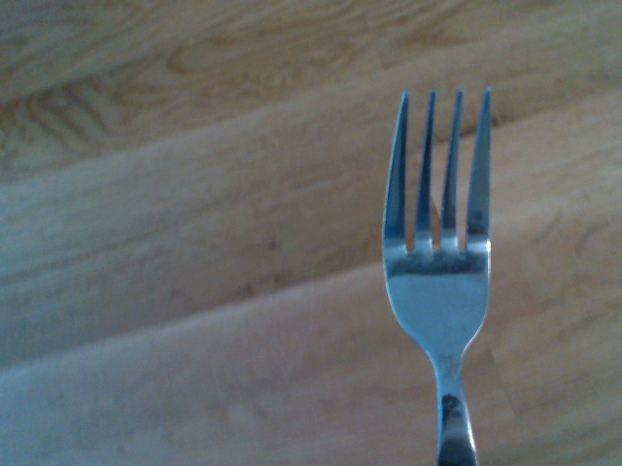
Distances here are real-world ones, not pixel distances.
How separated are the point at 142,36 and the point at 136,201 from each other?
9.2 centimetres

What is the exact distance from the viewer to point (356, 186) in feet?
0.95

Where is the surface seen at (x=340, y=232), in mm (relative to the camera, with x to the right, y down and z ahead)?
(15, -1, 285)

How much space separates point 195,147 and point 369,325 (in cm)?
12.6

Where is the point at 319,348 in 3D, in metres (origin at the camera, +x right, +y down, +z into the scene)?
(0.004, 0.053, 0.272)

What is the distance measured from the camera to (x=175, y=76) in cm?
31.3

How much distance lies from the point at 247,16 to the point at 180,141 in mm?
77

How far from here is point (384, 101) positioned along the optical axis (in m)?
0.30

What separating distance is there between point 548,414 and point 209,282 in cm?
16.3

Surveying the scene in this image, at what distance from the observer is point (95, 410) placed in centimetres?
27.5

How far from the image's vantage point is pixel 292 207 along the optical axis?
11.43 inches

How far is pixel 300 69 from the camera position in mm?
306

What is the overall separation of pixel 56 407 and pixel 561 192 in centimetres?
25.7

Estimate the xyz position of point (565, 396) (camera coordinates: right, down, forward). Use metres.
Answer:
(0.110, 0.070, 0.257)

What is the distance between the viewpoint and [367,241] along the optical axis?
28.2 cm

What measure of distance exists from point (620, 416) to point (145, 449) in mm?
208

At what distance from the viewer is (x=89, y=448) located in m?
0.27

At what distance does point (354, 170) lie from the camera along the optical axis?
0.29m
